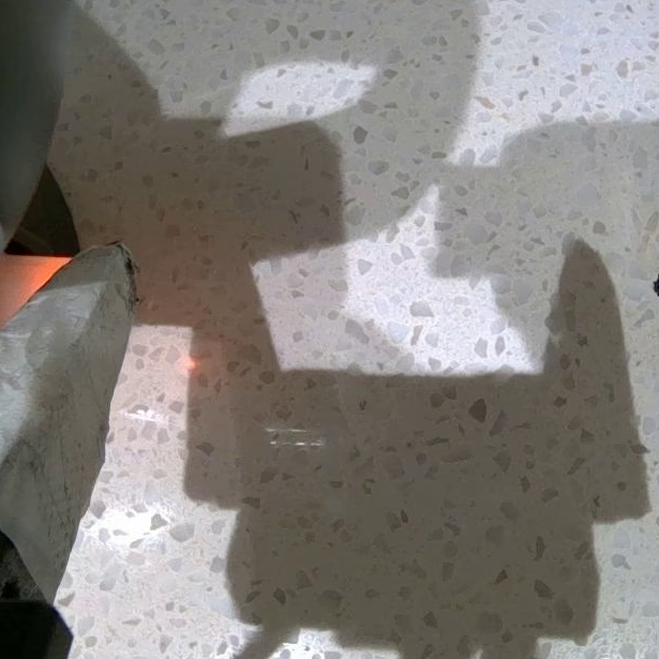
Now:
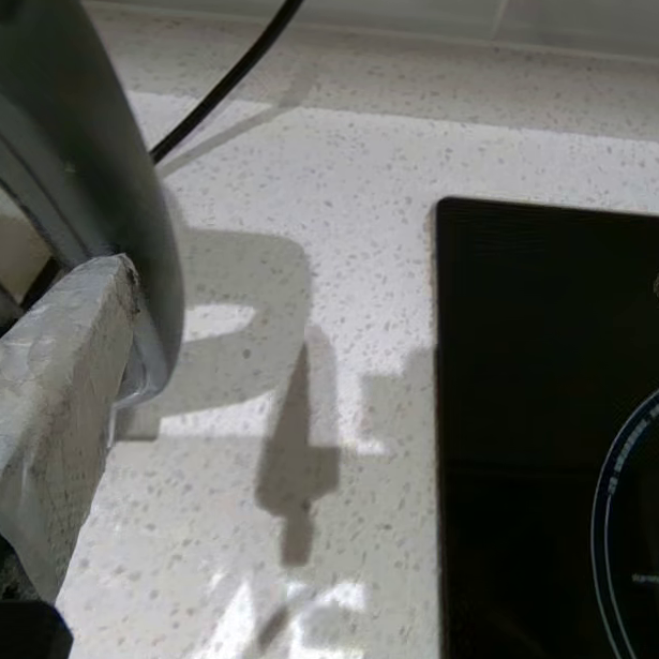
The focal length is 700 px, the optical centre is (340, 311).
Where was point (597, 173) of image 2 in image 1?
out of view
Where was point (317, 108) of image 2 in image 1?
out of view
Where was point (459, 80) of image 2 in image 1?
out of view
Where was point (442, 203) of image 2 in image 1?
out of view
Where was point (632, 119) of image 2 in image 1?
out of view
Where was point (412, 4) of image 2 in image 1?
out of view
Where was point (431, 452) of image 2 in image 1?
out of view
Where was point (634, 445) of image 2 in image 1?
out of view
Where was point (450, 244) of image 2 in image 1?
out of view
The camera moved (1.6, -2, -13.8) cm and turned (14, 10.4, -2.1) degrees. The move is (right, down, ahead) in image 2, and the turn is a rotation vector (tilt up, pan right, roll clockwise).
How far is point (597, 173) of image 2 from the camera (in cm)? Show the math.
In image 1: out of view, so can't triangulate
Depth ≈ 39.1 cm
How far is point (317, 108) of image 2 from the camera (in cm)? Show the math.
In image 1: out of view, so can't triangulate
Depth ≈ 38.7 cm
